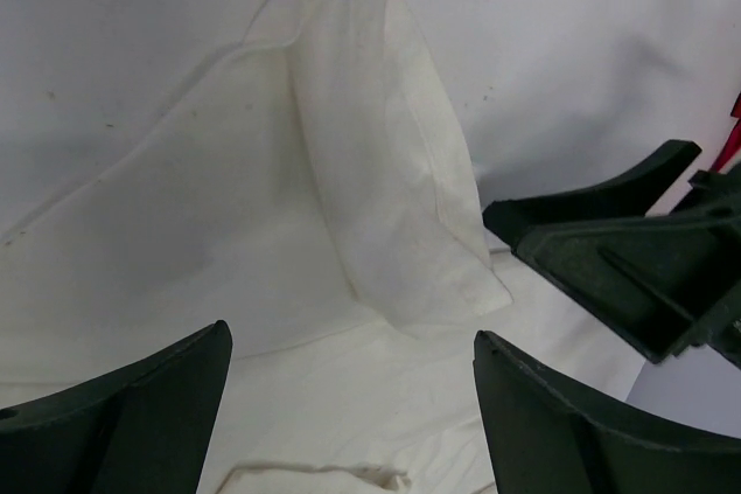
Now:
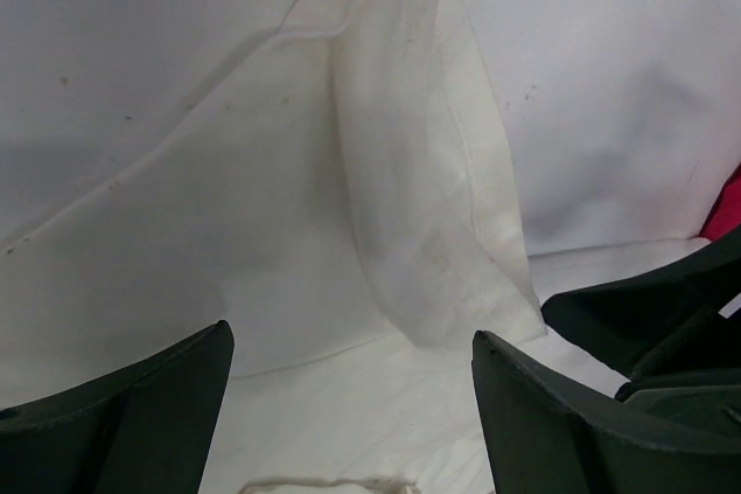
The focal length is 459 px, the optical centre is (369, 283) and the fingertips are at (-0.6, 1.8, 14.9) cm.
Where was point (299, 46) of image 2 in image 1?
[258, 57]
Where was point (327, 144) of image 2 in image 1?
[293, 143]
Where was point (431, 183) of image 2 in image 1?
[394, 176]
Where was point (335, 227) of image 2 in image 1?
[307, 217]
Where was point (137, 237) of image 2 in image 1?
[121, 229]
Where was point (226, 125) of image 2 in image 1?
[195, 129]
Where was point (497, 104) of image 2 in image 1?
[453, 103]
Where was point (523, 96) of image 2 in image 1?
[481, 97]
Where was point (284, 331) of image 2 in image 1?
[265, 315]
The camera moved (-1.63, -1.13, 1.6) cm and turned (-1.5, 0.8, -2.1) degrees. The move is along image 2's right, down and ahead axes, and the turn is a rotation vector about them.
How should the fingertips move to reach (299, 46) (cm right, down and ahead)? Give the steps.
Match in image 1: (258, 57)
Lens distortion: small
With the camera's turn undone = (258, 57) rotated by (1.5, -0.8, 2.1) degrees = (258, 37)
Disparity in x = 258 - 299 = -41 px
Pixels from centre = 258 - 369 = -111 px
Depth = (focal length * move right - pixels from centre * move ahead) / disparity = (459 * (-1.63) - (-111) * 1.6) / (-41) = (-748.17 - (-177.6)) / (-41) = -570.57 / (-41) = 13.9 cm
Right of the camera = (x - centre x) * depth / focal length = (299 - 369) * 13.9 / 459 = -2.1 cm
Down from the camera = (y - centre y) * depth / focal length = (46 - 283) * 13.9 / 459 = -7.2 cm
From the fingertips = (right, down, depth) - fingertips = (-2.1, -7.2, 13.9) - (-0.6, 1.8, 14.9) = (-1.5, -9.0, -1.0) cm
If I closed now, would that point be between the fingertips? no
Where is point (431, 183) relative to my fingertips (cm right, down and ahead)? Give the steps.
Match in image 1: (394, 176)
Lens distortion: small
With the camera's turn undone = (394, 176) rotated by (1.5, -0.8, 2.1) degrees = (392, 164)
Disparity in x = 392 - 431 = -39 px
Pixels from centre = 392 - 369 = 23 px
Depth = (focal length * move right - pixels from centre * move ahead) / disparity = (459 * (-1.63) - 23 * 1.6) / (-39) = (-748.17 - 36.8) / (-39) = -784.97 / (-39) = 20.1 cm
Right of the camera = (x - centre x) * depth / focal length = (431 - 369) * 20.1 / 459 = 2.7 cm
Down from the camera = (y - centre y) * depth / focal length = (183 - 283) * 20.1 / 459 = -4.4 cm
From the fingertips = (right, down, depth) - fingertips = (2.7, -4.4, 20.1) - (-0.6, 1.8, 14.9) = (3.3, -6.2, 5.2) cm
If I closed now, would that point be between the fingertips? no
